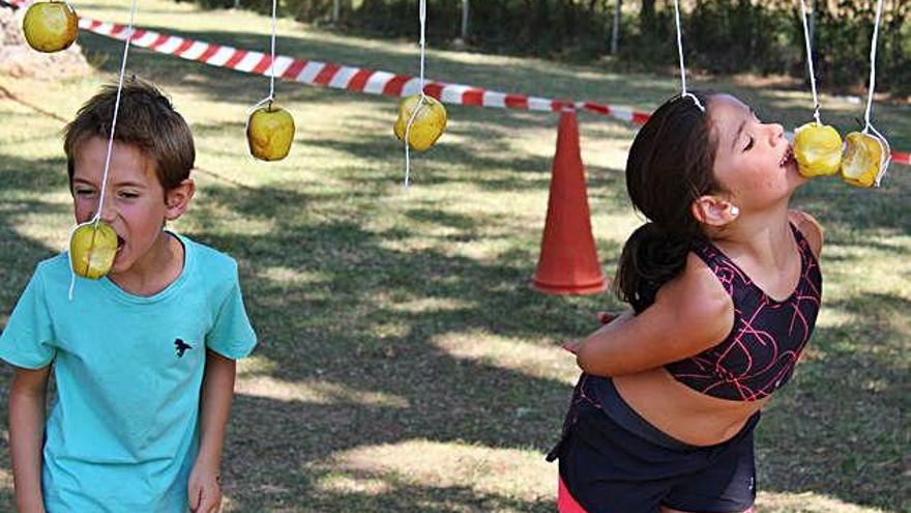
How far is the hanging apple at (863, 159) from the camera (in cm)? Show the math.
Edge pixels: (862, 131), (862, 187)
Actual size ≈ 9.5 cm
Apparent size = 187 - 131 = 56 px
Focal length ≈ 2540 px
Distance = focal length * actual size / apparent size = 2540 * 9.5 / 56 = 430.9 cm
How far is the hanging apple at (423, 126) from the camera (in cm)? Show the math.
Edge pixels: (417, 94), (417, 151)
Actual size ≈ 9.7 cm
Apparent size = 151 - 94 = 57 px
Distance = focal length * actual size / apparent size = 2540 * 9.7 / 57 = 432.2 cm
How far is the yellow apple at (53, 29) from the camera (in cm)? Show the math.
Edge pixels: (22, 26), (78, 26)
Actual size ≈ 9.3 cm
Apparent size = 78 - 22 = 56 px
Distance = focal length * actual size / apparent size = 2540 * 9.3 / 56 = 421.8 cm
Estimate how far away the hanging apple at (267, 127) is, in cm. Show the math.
Edge pixels: (268, 101), (268, 161)
Actual size ≈ 10.2 cm
Apparent size = 161 - 101 = 60 px
Distance = focal length * actual size / apparent size = 2540 * 10.2 / 60 = 431.8 cm
